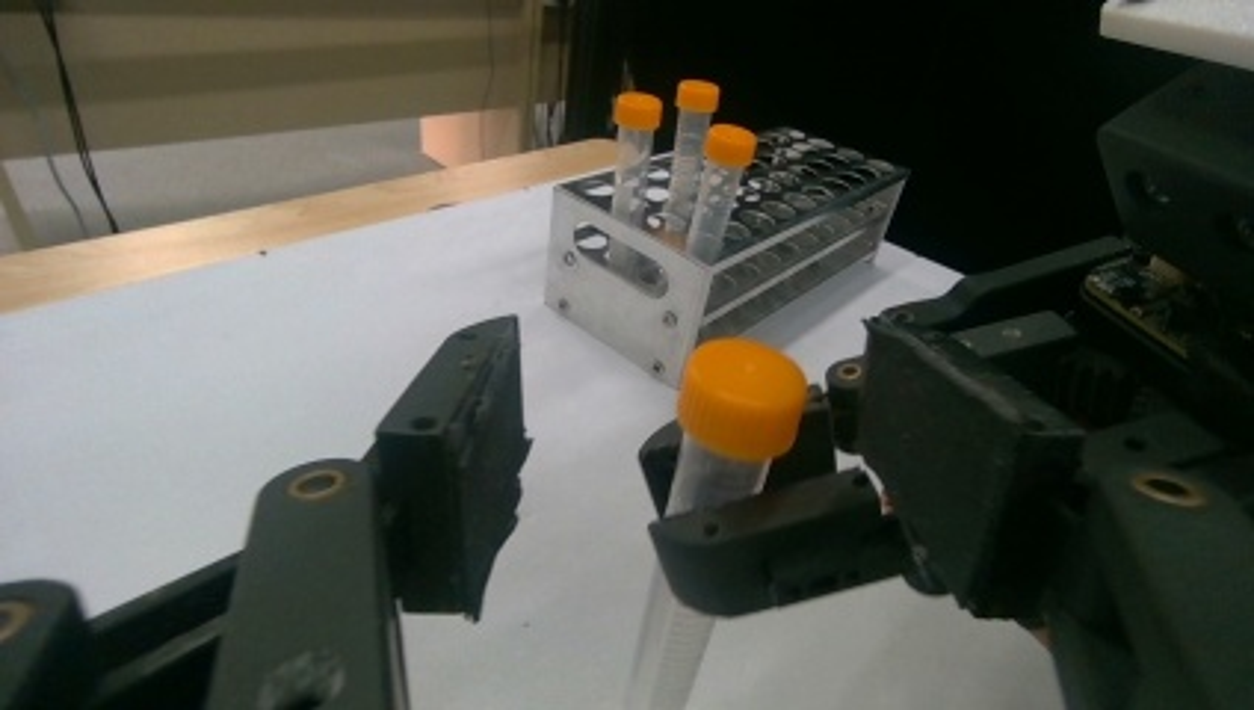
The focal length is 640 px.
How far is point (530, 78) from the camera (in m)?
1.73
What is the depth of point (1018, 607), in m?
0.08
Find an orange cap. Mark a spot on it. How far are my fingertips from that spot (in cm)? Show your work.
Where the fingertips would meet: at (682, 366), depth: about 11.2 cm
Orange cap: at (743, 391), depth: about 10.5 cm
Ahead = object depth - fingertip depth = 10.5 - 11.2 = -0.7 cm
Right of the fingertips: about 0.9 cm
Down from the fingertips: about 0.4 cm
Straight-line distance = sqrt(ahead^2 + right^2 + down^2) = sqrt((-0.7)^2 + 0.9^2 + 0.4^2) = 1.2 cm
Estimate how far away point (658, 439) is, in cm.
13.5
